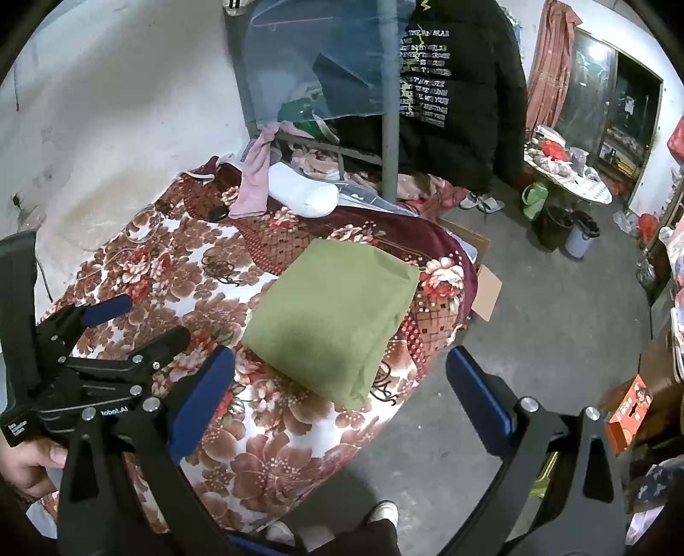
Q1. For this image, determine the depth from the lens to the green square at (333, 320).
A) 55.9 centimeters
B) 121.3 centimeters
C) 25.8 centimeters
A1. A) 55.9 centimeters

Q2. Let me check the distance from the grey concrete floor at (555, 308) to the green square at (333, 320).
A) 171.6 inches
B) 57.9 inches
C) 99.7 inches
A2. B) 57.9 inches

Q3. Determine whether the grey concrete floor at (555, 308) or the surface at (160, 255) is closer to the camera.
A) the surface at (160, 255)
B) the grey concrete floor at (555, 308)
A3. A) the surface at (160, 255)

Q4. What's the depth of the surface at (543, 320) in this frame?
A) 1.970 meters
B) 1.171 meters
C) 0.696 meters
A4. B) 1.171 meters

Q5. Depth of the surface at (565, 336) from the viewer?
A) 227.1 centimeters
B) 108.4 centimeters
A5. B) 108.4 centimeters

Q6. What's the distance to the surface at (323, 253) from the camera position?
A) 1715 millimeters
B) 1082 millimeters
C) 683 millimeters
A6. C) 683 millimeters

